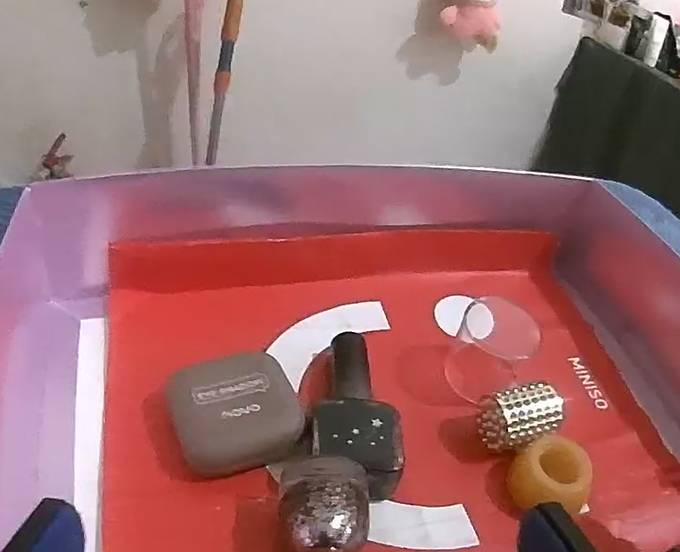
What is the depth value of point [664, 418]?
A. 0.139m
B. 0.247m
B. 0.247m
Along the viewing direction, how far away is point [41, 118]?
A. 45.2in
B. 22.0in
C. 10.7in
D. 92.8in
A. 45.2in
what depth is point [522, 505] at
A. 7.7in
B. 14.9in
A. 7.7in
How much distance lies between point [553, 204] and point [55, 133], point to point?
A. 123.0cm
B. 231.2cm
A. 123.0cm
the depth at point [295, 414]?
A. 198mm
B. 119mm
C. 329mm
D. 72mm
A. 198mm
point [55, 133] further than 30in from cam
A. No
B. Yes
B. Yes
